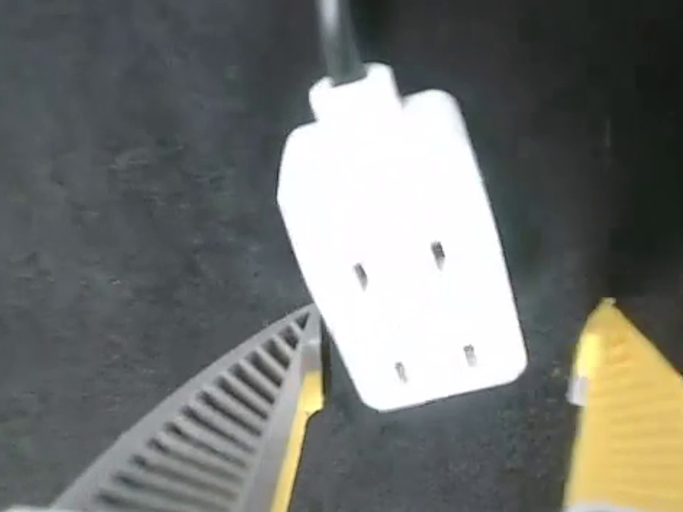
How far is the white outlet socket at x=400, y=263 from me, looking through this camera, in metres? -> That's 0.099 m.
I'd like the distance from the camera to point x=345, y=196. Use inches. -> 3.7 in.
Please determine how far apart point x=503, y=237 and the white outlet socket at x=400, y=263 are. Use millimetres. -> roughly 27 mm
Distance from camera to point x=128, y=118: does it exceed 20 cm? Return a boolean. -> false
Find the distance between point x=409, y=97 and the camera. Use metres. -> It's about 0.095 m away.
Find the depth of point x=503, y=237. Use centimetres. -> It's 11.7 cm away.
